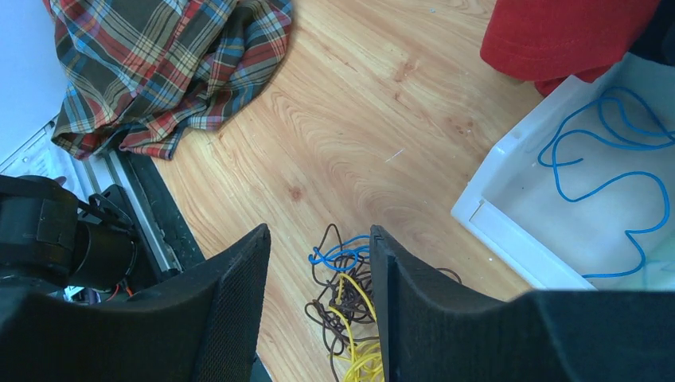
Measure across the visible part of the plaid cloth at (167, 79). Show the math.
Real span ≈ 24.4 cm
Edge pixels: (69, 79), (268, 79)
Span in pixels = 268 − 69 = 199 px
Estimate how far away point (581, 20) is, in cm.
15.1
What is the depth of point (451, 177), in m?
0.30
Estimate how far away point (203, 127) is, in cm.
39.9
